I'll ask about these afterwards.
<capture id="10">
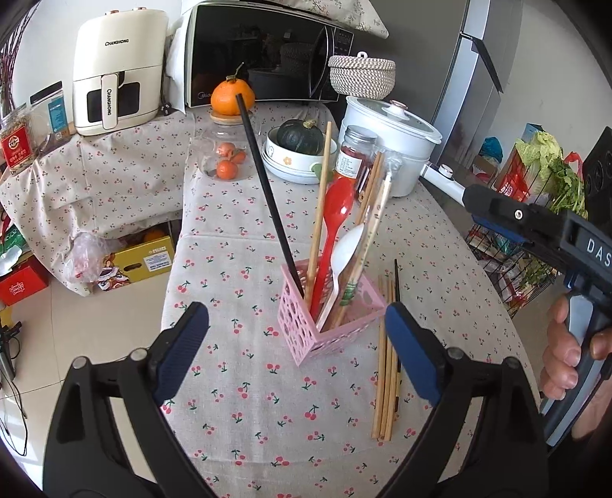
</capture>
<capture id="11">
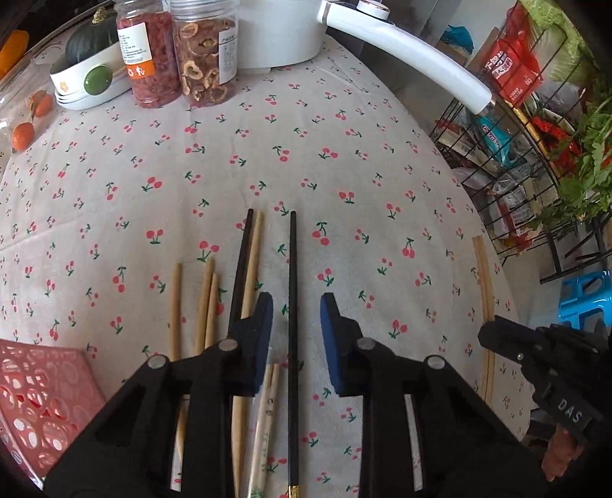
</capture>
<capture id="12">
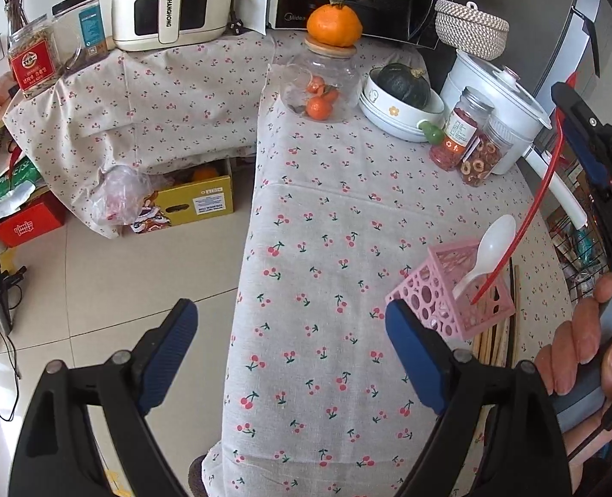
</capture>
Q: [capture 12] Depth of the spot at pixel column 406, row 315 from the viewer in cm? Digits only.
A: 10.0
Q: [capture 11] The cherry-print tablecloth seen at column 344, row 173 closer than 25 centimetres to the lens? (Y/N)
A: Y
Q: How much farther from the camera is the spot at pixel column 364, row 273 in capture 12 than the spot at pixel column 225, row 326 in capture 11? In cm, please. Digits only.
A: 14.5
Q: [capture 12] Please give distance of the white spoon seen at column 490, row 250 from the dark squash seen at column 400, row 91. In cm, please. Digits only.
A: 31.2
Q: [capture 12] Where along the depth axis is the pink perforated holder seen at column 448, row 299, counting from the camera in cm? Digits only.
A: 16.8
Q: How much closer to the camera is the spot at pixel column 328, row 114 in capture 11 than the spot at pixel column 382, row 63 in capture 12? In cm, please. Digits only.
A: 29.7
